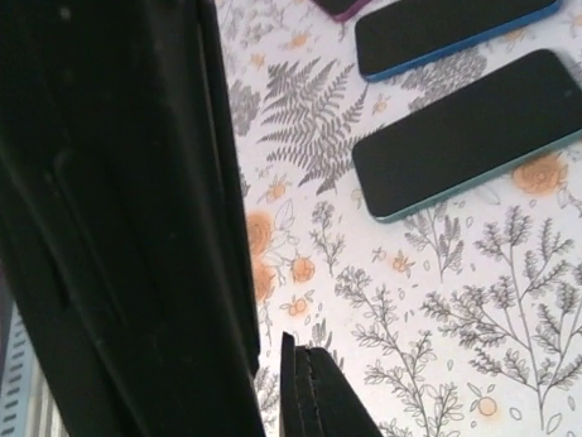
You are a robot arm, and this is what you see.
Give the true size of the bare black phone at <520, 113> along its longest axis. ~0.145 m
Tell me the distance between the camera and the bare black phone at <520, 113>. ~0.338 m
